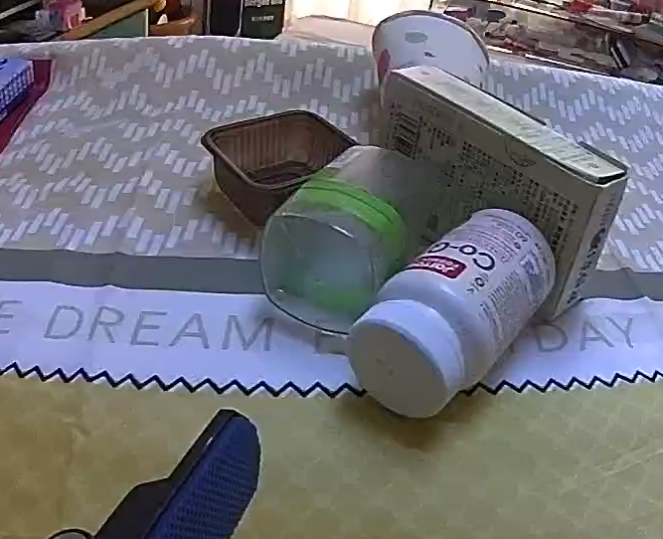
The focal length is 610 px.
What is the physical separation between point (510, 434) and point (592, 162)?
0.11 metres

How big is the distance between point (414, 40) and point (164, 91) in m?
0.17

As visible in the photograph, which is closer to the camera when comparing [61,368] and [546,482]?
[546,482]

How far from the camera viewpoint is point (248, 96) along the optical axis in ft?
1.35

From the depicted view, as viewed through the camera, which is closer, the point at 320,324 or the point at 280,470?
the point at 280,470

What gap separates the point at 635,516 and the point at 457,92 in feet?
0.63

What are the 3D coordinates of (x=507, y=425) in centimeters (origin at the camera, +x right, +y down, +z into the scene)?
(6.2, 5.7, 21.0)

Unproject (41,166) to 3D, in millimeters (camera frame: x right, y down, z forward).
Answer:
(-175, -57, 330)

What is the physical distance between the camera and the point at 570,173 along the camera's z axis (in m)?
0.22

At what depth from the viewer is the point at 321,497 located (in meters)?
0.19

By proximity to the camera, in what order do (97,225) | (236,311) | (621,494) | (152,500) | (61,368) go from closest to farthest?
(152,500), (621,494), (61,368), (236,311), (97,225)

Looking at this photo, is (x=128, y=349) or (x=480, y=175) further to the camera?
(x=480, y=175)

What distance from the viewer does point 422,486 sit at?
19.0cm

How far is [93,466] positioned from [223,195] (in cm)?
16.6

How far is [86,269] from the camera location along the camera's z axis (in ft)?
0.87

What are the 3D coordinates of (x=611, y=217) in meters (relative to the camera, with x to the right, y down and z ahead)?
(0.115, -0.022, 0.233)

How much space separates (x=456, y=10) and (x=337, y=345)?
2510 millimetres

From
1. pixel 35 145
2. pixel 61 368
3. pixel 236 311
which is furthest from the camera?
pixel 35 145

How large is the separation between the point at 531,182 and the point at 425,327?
85mm

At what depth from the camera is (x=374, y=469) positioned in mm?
195

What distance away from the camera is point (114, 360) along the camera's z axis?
226 mm

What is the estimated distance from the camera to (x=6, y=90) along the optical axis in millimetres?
358

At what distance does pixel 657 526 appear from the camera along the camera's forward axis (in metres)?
0.17
